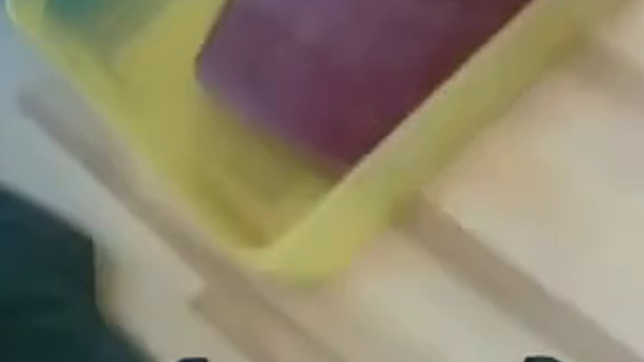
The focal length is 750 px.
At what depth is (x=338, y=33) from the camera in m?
0.313

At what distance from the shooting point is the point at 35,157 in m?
0.382

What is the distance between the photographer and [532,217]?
12.15 inches

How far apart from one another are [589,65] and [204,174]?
0.581 feet

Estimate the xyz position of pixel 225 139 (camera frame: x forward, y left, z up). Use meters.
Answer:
(0.359, 0.046, 0.019)

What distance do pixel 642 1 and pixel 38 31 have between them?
0.273 meters

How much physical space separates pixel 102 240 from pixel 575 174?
21.3 cm

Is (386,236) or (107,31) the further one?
(107,31)

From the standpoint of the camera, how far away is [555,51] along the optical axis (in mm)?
335

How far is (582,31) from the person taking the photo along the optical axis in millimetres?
337

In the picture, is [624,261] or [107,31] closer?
[624,261]

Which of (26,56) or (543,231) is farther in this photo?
(26,56)

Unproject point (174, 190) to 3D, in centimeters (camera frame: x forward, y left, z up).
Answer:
(35.5, 6.9, -0.5)

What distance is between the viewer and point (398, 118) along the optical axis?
310 millimetres

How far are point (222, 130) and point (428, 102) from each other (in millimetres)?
107

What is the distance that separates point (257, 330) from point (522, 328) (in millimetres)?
109

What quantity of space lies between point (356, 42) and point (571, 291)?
0.428 feet

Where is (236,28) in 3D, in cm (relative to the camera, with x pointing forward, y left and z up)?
(33.0, 3.7, 6.4)

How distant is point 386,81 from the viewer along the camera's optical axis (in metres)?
0.310

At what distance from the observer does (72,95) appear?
1.291 feet

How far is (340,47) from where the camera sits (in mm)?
313
